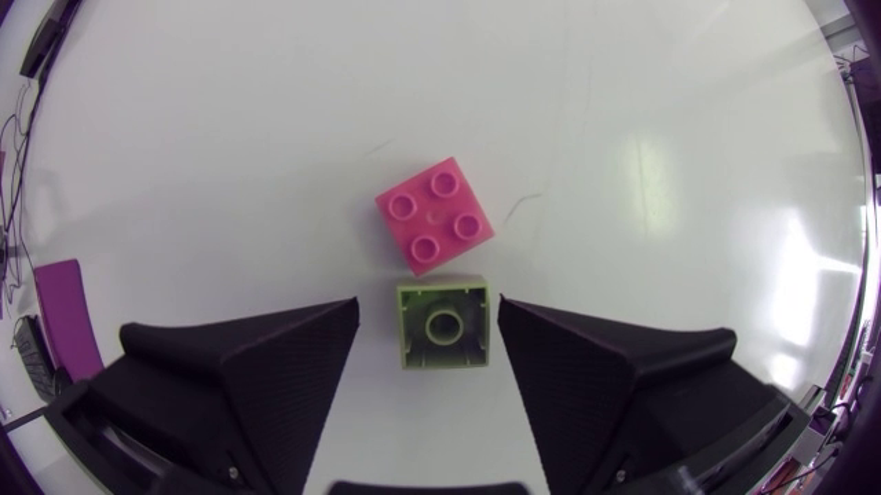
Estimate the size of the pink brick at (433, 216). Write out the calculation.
Actual size ≈ 3.1 cm
Edges: (394, 238), (474, 195)
Size in the image = √((474 - 394)² + (238 - 195)²) = 91 px
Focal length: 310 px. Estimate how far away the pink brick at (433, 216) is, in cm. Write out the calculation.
Distance from the camera = focal length · actual size / size in the image = 310 · 3.1 / 91 = 10.6 cm
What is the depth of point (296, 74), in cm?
12.7
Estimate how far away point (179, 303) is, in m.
0.131
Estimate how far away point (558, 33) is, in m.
0.122
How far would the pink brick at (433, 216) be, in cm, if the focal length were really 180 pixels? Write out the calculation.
Distance from the camera = focal length · actual size / size in the image = 180 · 3.1 / 91 = 6.1 cm
